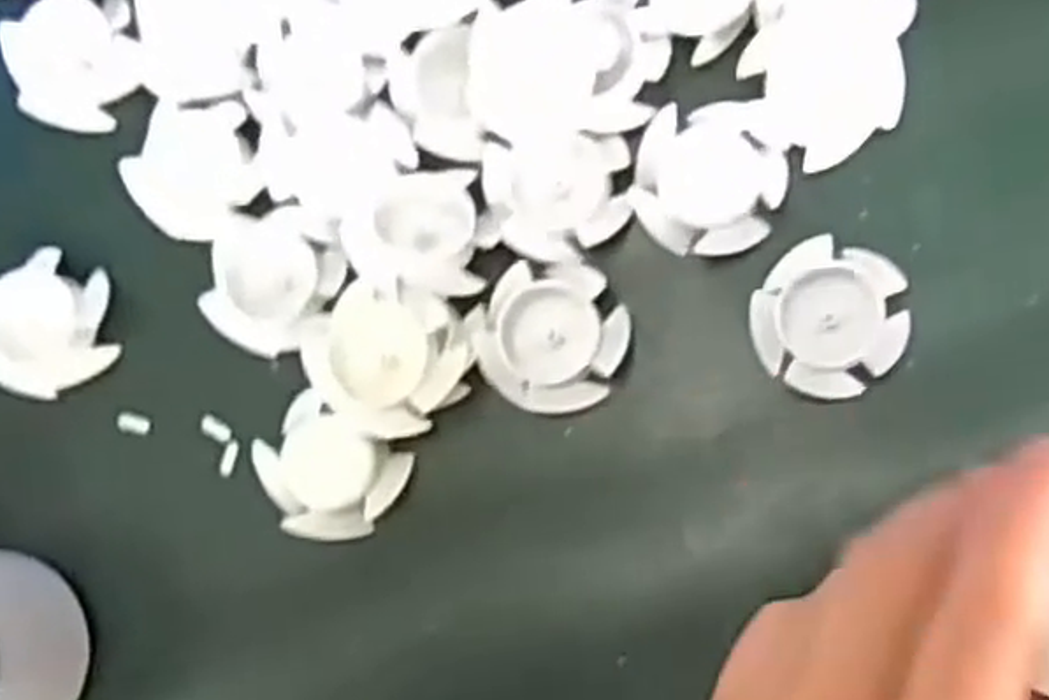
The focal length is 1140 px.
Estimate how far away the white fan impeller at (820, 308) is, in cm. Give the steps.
Opposite edges: (830, 234), (830, 402)
Real span ≈ 4.5 cm
Apparent span = 402 - 234 = 168 px
Depth = focal length × real span / apparent span = 1140 × 4.5 / 168 = 30.5 cm
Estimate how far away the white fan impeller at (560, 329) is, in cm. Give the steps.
Opposite edges: (470, 336), (631, 336)
Real span ≈ 4.4 cm
Apparent span = 631 - 470 = 161 px
Depth = focal length × real span / apparent span = 1140 × 4.4 / 161 = 31.2 cm
